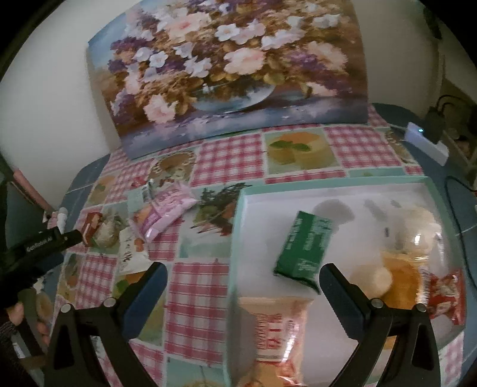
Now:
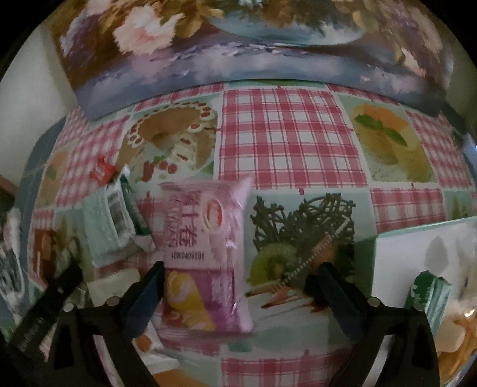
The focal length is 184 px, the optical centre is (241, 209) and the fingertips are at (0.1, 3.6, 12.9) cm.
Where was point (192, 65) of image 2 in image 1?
[186, 130]
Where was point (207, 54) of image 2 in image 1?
[193, 123]
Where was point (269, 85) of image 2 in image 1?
[226, 137]
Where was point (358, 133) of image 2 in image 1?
[269, 152]
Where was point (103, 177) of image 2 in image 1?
[139, 185]
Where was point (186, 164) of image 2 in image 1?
[178, 178]
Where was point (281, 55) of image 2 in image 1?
[229, 118]
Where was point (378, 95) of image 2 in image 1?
[300, 124]
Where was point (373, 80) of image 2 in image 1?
[291, 116]
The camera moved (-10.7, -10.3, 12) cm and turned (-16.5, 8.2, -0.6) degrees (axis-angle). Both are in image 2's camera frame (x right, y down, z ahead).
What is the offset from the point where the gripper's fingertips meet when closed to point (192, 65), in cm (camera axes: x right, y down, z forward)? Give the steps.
Same point in image 1: (186, 130)
Lens distortion: large, but it mostly cancels out here
Without the rotation = (186, 130) rotated by (16.5, -8.2, 0.6) degrees = (142, 47)
Shift in x = 142 - 192 = -50 px
Pixels from centre = 142 - 241 = -99 px
Depth = (focal length * move right - pixels from centre * move ahead) / shift = (184 * (-10.7) - (-99) * 12) / (-50) = (-1968.8 - (-1188)) / (-50) = -780.8 / (-50) = 15.6 cm
Right of the camera ≈ -5.6 cm
Down from the camera ≈ -16.5 cm
From the fingertips = (right, down, depth) - fingertips = (-5.6, -16.5, 15.6) - (0.1, 3.6, 12.9) = (-5.7, -20.1, 2.7) cm
Between the fingers? no
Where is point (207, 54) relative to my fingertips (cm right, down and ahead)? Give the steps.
Same point in image 1: (193, 123)
Lens distortion: too large to triangulate
Depth ≈ 14.4 cm
Right of the camera ≈ -3.7 cm
Down from the camera ≈ -16.9 cm
From the fingertips = (right, down, depth) - fingertips = (-3.7, -16.9, 14.4) - (0.1, 3.6, 12.9) = (-3.8, -20.5, 1.5) cm
Between the fingers? no
